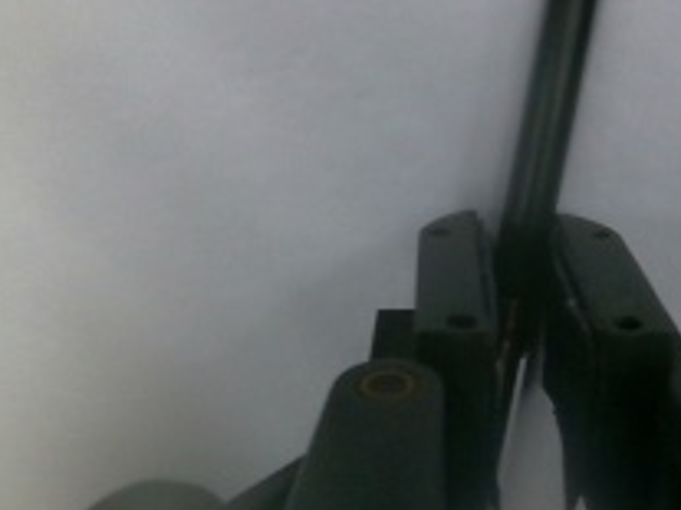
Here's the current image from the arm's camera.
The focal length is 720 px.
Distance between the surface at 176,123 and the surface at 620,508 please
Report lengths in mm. 79 millimetres.
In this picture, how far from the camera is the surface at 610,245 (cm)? 8.2 centimetres.
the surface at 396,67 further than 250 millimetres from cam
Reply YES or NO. NO.
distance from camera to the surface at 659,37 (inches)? 3.6 inches.
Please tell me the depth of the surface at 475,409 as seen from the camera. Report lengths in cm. 7.2 centimetres.
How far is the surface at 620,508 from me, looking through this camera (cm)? 7.2 centimetres.
